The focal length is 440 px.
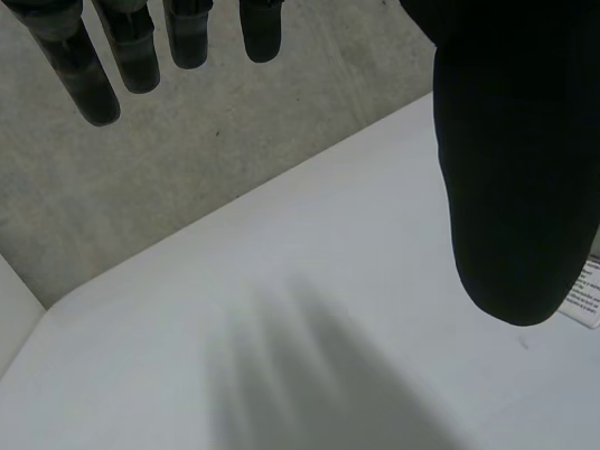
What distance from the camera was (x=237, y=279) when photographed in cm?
39.5

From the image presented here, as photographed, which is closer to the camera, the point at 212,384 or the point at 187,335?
the point at 212,384

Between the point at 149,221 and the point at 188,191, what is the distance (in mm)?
74

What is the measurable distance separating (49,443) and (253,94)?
0.502 metres

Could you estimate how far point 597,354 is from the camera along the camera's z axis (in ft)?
0.570

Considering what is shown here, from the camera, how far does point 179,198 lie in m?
0.656

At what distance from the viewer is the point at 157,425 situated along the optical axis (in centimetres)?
25.9

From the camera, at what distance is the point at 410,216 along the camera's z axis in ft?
1.152

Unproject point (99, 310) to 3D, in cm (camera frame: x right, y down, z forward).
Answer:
(-23.7, 10.1, 50.5)

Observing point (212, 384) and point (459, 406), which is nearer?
point (459, 406)

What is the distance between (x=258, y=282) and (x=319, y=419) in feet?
0.580

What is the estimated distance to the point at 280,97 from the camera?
65.5 cm

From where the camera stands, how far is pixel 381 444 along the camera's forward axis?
17.9 centimetres

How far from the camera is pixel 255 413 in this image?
0.229 meters

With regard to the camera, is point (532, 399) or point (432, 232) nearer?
point (532, 399)

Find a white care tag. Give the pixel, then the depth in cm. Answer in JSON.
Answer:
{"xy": [596, 294], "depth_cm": 19.6}

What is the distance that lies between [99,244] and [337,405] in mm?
543

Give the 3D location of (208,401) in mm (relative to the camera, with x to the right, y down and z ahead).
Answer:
(-54, 105, 257)
